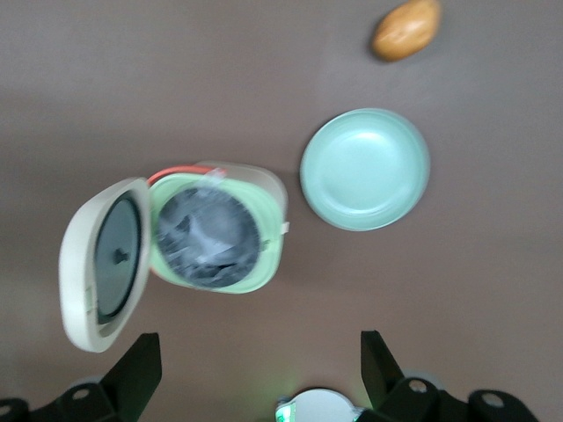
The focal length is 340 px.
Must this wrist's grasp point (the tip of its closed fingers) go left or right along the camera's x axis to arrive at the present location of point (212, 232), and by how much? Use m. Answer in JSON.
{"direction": "left", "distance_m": 0.082}

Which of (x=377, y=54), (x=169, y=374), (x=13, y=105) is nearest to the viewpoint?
(x=377, y=54)

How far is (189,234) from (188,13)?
353 millimetres

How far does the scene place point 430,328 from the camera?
65.1cm

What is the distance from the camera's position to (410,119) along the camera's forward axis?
543mm

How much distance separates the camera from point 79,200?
0.63 metres

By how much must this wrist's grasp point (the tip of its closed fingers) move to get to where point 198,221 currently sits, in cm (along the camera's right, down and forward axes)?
(-9.9, -4.1, 27.1)

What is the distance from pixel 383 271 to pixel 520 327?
0.29 meters

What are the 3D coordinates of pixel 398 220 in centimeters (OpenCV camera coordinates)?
(19.9, 1.5, 59.4)

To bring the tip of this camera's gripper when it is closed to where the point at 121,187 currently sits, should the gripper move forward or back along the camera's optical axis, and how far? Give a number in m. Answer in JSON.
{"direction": "forward", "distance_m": 0.195}

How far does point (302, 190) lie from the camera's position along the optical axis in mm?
592

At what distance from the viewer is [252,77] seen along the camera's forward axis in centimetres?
54.5

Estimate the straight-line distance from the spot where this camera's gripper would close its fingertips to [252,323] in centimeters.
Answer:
55.5

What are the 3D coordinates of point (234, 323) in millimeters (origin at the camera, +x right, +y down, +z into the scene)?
(-103, 227, 684)

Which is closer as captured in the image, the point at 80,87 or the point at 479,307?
the point at 80,87

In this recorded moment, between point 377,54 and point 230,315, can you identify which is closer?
point 377,54

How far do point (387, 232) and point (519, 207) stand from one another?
223 mm

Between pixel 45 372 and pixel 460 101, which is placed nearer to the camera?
pixel 460 101

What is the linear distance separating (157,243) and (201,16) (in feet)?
1.18

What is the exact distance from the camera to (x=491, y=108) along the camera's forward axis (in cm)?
52.9

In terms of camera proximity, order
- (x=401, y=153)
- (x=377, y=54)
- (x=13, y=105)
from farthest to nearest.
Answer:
(x=13, y=105)
(x=401, y=153)
(x=377, y=54)

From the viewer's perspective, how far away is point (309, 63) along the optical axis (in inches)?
20.94

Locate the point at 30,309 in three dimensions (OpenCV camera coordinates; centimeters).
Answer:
(-54.4, 21.0, 71.5)

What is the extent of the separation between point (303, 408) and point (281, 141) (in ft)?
1.76

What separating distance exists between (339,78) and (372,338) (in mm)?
485

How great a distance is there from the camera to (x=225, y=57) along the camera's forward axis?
1.769 ft

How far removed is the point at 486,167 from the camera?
21.86 inches
